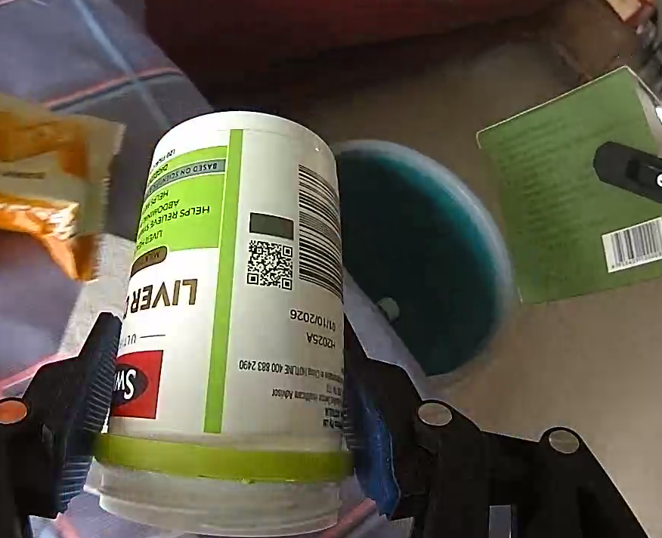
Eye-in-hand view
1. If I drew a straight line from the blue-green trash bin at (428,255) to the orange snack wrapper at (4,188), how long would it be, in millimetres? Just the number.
432
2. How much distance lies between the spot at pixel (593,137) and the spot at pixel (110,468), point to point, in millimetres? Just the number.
225
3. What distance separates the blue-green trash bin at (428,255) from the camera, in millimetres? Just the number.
515
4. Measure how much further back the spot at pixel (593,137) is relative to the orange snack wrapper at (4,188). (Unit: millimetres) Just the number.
28
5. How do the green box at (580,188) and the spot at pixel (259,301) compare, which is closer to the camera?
spot at pixel (259,301)
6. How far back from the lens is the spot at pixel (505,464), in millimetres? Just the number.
79
